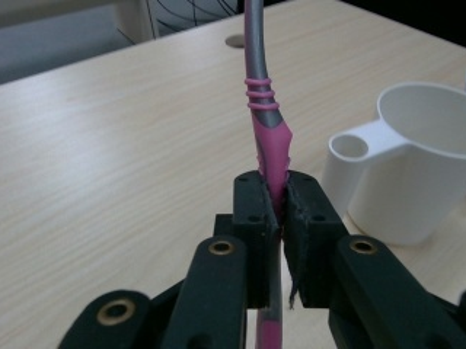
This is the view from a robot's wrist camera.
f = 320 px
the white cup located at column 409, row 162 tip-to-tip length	11.3 centimetres.
